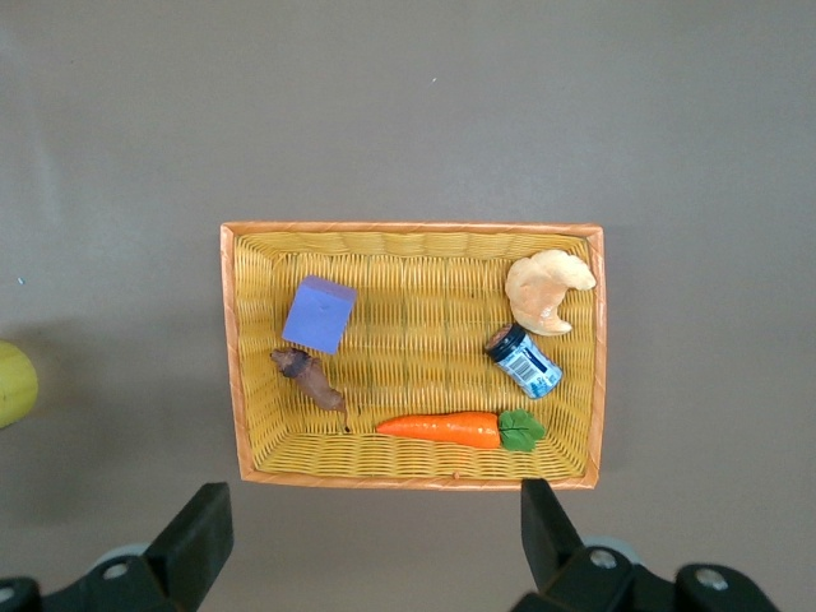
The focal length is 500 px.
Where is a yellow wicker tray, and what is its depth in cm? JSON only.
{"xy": [426, 279], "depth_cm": 57.0}
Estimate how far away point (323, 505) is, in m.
0.61
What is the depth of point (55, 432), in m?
0.61
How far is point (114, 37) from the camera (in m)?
0.55
